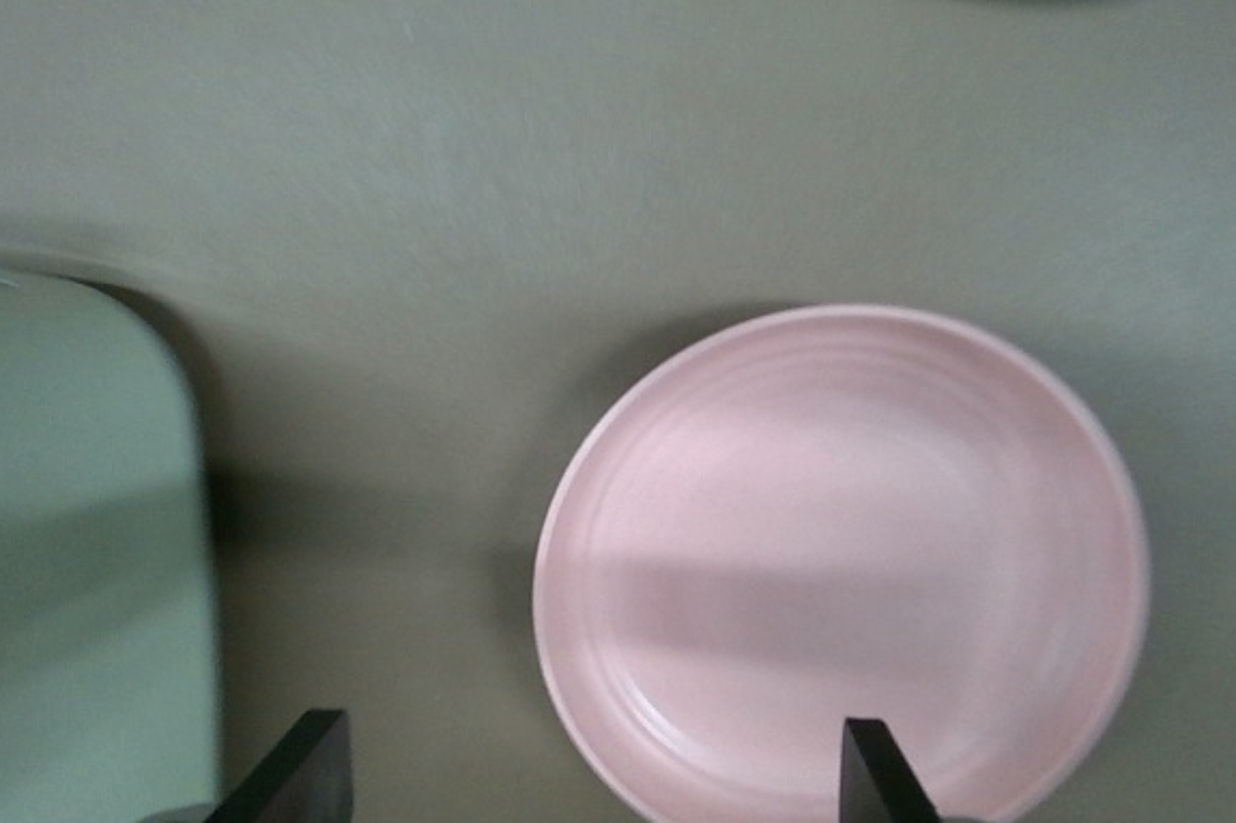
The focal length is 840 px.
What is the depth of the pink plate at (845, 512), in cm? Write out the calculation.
Real size ≈ 20.9 cm
Edges: (547, 674), (1132, 492)
Size in pixels = √((1132 - 547)² + (674 - 492)²) = 613 px
Depth = focal length · real size / size in pixels = 840 · 20.9 / 613 = 28.6 cm
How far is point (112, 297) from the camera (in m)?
0.277
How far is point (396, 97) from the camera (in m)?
0.263
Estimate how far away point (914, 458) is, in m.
0.284
